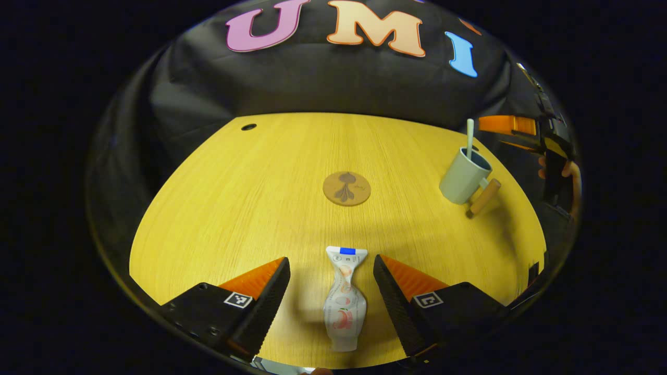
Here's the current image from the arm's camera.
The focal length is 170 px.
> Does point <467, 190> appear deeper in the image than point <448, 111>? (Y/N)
N
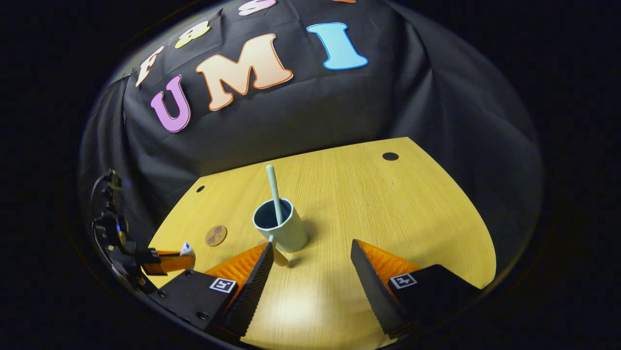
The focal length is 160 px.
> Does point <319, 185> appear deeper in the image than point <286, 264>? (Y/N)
Y
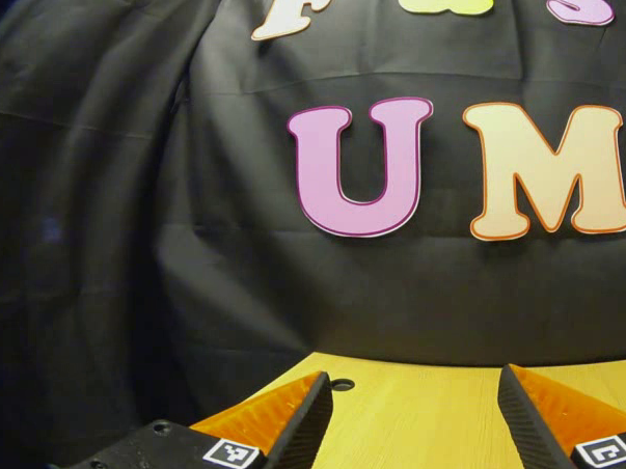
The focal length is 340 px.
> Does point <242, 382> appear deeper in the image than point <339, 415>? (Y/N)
Y
